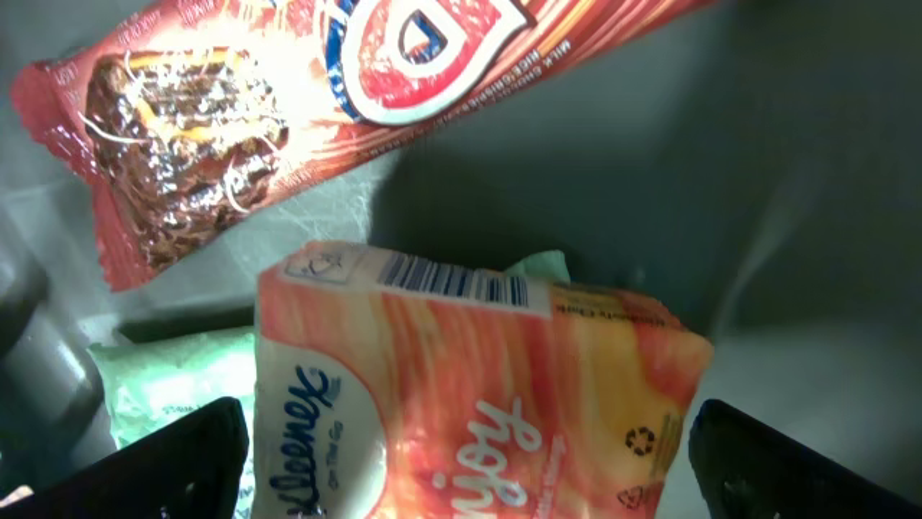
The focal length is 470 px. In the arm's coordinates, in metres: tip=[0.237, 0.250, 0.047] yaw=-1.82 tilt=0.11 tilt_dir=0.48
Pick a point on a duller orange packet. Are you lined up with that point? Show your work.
Duller orange packet: at (476, 394)
Spot straight below the gripper: (460, 425)
Error right in the image: about 0.003 m
Error up in the image: about 0.019 m
Image right, in the arm's axes = (cos(yaw), sin(yaw)) = (cos(-1.82), sin(-1.82)) = (-0.247, -0.969)
Image up, in the arm's axes = (-sin(yaw), cos(yaw)) = (0.969, -0.247)
Move = error right * image right + error up * image up = 0.003 * (-0.247, -0.969) + 0.019 * (0.969, -0.247) = (0.018, -0.008) m
New position = tip + move = (0.237, 0.250) + (0.018, -0.008) = (0.255, 0.242) m
Distance to move = sqrt(0.018^2 + (-0.008)^2) = 0.01970 m
Lined up (within 0.02 m)? 0.01970 < 0.02, so yes
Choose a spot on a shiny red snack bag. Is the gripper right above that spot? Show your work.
Shiny red snack bag: at (235, 98)
Spot straight below the gripper: (460, 425)
Error right in the image: about -0.045 m
Error up in the image: about 0.062 m
Image right, in the arm's axes = (cos(yaw), sin(yaw)) = (cos(-1.82), sin(-1.82)) = (-0.247, -0.969)
Image up, in the arm's axes = (-sin(yaw), cos(yaw)) = (0.969, -0.247)
Move = error right * image right + error up * image up = -0.045 * (-0.247, -0.969) + 0.062 * (0.969, -0.247) = (0.071, 0.028) m
New position = tip + move = (0.237, 0.250) + (0.071, 0.028) = (0.308, 0.278) m
Distance to move = sqrt(0.071^2 + 0.028^2) = 0.076 m
Lined up (within 0.02 m)? 0.076 >= 0.02, so no
